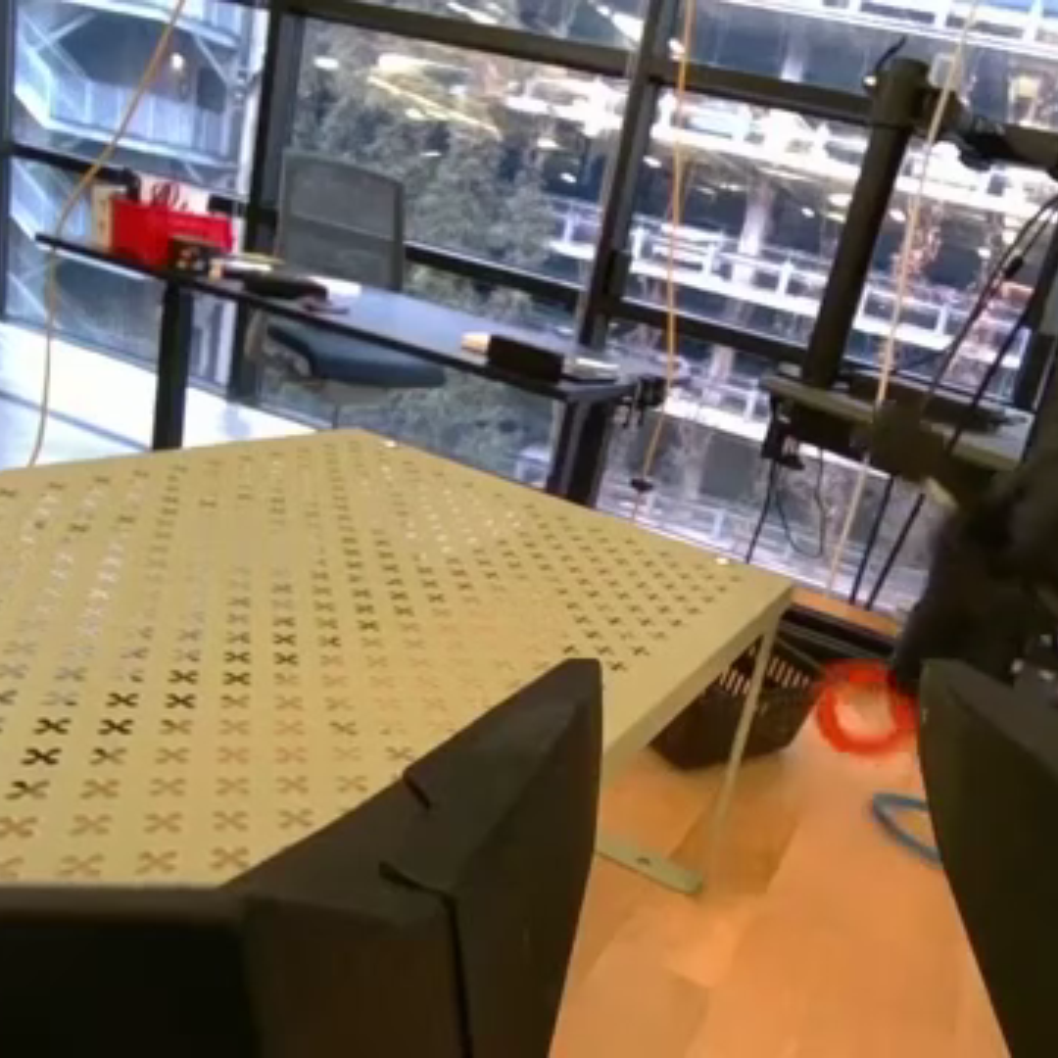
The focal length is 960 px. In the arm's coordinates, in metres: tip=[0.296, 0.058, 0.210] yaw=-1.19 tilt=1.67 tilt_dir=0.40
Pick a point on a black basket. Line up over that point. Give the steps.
Black basket: at (697, 739)
Going straight down, the gripper lands: below the picture
Offset right in the picture ≈ 0.055 m
Offset up in the picture ≈ 0.394 m
Picture right, in the arm's axes = (cos(yaw), sin(yaw)) = (cos(-1.19), sin(-1.19)) = (0.372, -0.928)
Picture up, in the arm's axes = (-sin(yaw), cos(yaw)) = (0.928, 0.372)
Move = offset right × picture right + offset up × picture up = 0.055 × (0.372, -0.928) + 0.394 × (0.928, 0.372) = (0.386, 0.096) m
Target = tip + move = (0.296, 0.058) + (0.386, 0.096) = (0.682, 0.154) m
Distance to move = √(0.386² + 0.096²) = 0.398 m
Lined up before moving (within 0.02 m)? 0.398 ≥ 0.02, so no
